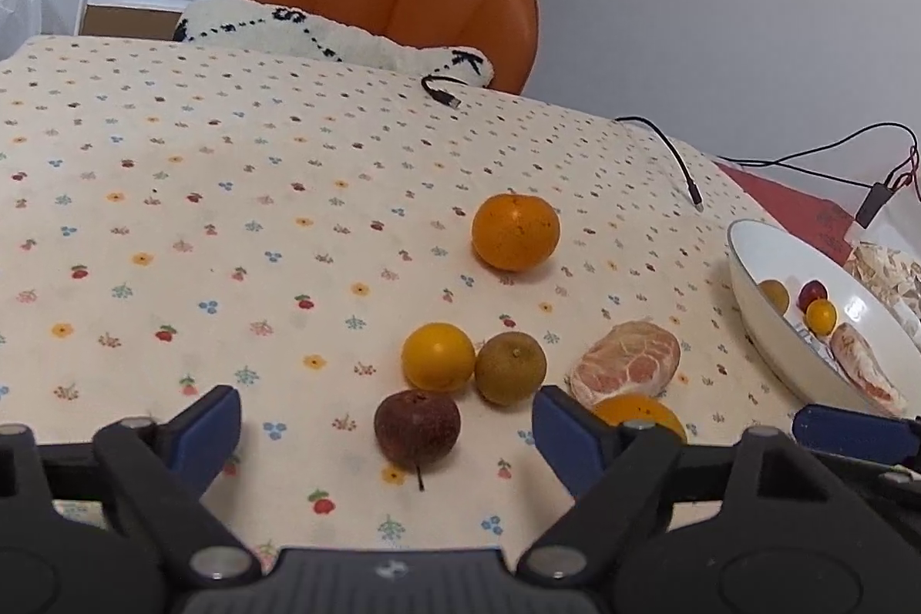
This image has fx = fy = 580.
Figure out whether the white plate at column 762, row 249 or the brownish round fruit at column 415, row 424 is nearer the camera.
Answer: The nearer one is the brownish round fruit.
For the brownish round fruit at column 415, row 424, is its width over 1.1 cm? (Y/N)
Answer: Y
